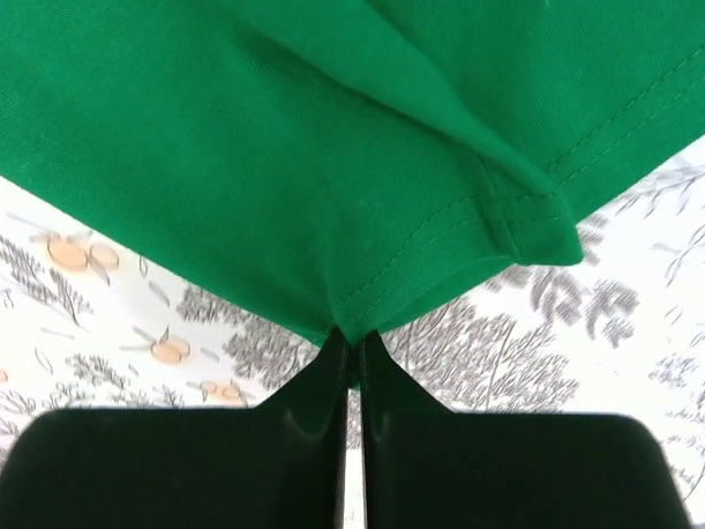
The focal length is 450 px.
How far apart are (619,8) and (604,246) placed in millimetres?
64

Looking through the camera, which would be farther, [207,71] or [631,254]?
[631,254]

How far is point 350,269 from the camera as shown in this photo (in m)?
0.13

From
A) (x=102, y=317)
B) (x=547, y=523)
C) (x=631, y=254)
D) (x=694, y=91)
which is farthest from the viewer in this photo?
(x=102, y=317)

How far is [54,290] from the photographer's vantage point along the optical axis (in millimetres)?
146

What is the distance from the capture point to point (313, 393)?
8.6 centimetres

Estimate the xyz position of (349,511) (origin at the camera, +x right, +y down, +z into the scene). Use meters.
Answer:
(-0.001, 0.039, 0.071)

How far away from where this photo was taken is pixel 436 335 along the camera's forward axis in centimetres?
15.5

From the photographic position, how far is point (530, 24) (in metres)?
0.10

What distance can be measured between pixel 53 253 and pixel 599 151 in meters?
0.15

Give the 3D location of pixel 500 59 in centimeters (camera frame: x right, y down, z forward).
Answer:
(3.3, -4.6, 10.1)

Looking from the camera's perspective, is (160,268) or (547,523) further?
(160,268)

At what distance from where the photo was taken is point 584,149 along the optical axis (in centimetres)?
11.0

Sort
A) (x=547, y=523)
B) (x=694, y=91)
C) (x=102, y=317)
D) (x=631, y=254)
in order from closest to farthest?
(x=547, y=523) < (x=694, y=91) < (x=631, y=254) < (x=102, y=317)

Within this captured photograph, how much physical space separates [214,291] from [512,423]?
0.385ft

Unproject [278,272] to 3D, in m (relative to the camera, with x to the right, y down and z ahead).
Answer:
(-0.022, 0.002, 0.133)

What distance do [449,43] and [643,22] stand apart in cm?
4.1

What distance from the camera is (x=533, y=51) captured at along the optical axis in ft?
0.32

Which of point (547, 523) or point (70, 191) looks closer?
point (547, 523)

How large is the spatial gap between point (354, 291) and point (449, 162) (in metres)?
0.04

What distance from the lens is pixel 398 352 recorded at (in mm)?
161

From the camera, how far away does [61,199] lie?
119 millimetres

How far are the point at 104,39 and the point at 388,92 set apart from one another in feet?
0.20
